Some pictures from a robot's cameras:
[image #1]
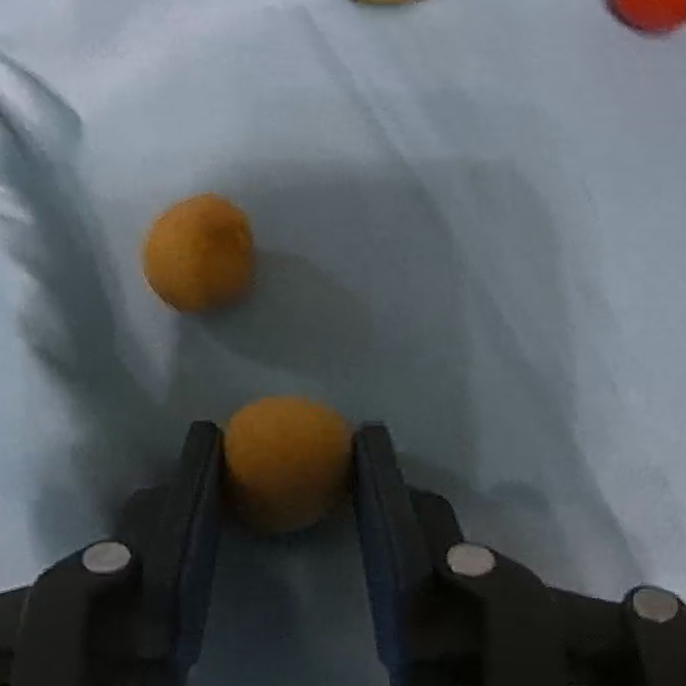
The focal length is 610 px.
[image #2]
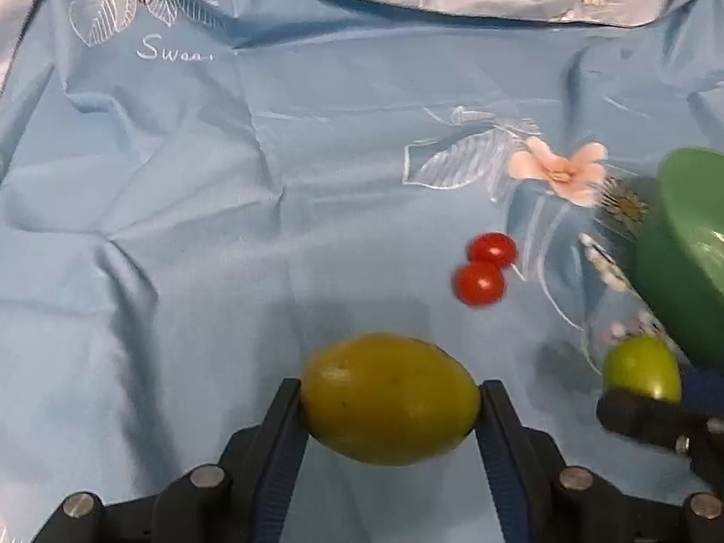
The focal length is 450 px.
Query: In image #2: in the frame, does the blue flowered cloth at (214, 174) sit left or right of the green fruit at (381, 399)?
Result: left
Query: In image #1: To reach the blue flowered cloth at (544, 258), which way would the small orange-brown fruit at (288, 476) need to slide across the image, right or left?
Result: right
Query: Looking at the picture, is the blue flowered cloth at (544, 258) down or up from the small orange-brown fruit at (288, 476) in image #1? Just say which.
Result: up
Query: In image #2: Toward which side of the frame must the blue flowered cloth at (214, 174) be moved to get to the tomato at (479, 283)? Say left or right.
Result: right
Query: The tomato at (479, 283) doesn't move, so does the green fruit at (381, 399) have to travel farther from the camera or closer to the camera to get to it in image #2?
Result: farther
